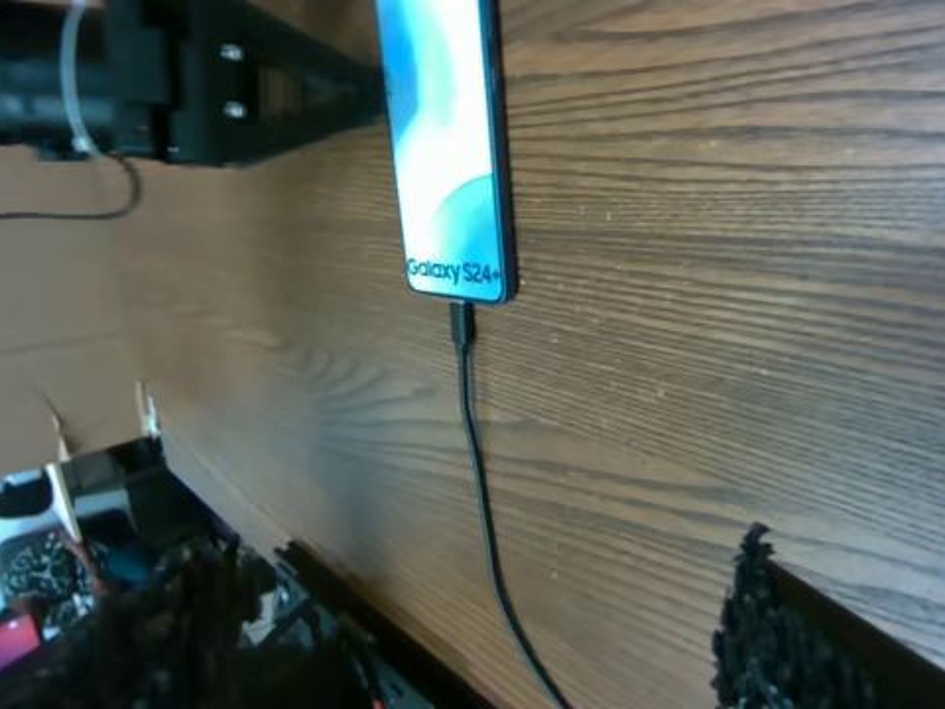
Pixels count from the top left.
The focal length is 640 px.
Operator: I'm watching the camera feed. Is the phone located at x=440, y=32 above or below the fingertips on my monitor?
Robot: The phone located at x=440, y=32 appears above the fingertips in the photo.
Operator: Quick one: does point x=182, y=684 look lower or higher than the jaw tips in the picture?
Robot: In the picture, point x=182, y=684 appears lower than the jaw tips.
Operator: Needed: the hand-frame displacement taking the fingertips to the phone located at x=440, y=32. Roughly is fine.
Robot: 0.02 meters left, 0.08 meters up and 0.23 meters forward to reach the phone.
